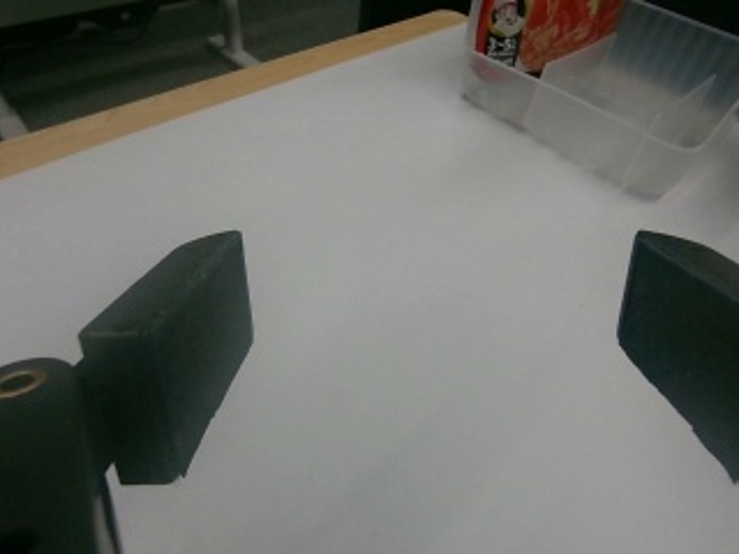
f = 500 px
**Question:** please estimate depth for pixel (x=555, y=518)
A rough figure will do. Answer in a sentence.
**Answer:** From the viewpoint of this photo, pixel (x=555, y=518) is 23 cm away.

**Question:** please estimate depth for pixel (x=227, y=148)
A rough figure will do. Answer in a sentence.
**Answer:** From the viewpoint of this photo, pixel (x=227, y=148) is 40 cm away.

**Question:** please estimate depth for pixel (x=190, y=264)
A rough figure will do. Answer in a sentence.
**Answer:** From the viewpoint of this photo, pixel (x=190, y=264) is 9 cm away.

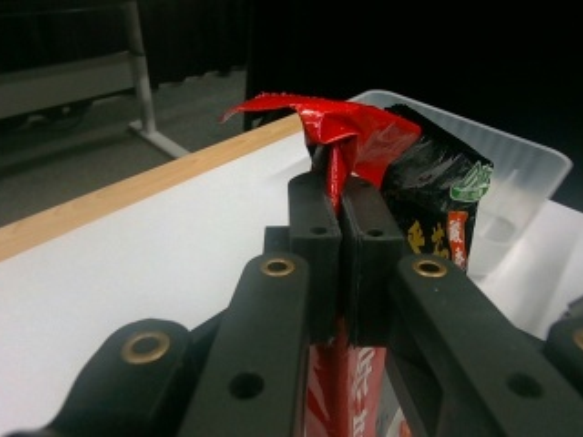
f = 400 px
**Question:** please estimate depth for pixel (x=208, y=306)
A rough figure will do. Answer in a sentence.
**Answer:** From the viewpoint of this photo, pixel (x=208, y=306) is 33 cm away.

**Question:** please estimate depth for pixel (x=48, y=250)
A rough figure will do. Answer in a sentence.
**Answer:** From the viewpoint of this photo, pixel (x=48, y=250) is 36 cm away.

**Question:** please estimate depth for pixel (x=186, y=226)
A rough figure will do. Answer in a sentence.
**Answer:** From the viewpoint of this photo, pixel (x=186, y=226) is 41 cm away.

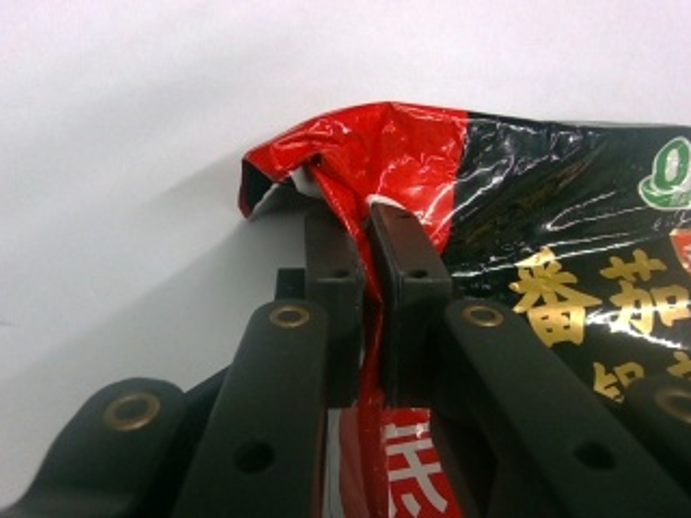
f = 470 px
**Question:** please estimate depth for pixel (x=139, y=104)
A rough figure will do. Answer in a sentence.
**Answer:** From the viewpoint of this photo, pixel (x=139, y=104) is 11 cm away.

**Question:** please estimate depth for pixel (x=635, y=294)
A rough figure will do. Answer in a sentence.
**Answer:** From the viewpoint of this photo, pixel (x=635, y=294) is 11 cm away.

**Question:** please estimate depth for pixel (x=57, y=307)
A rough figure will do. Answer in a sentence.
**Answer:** From the viewpoint of this photo, pixel (x=57, y=307) is 10 cm away.

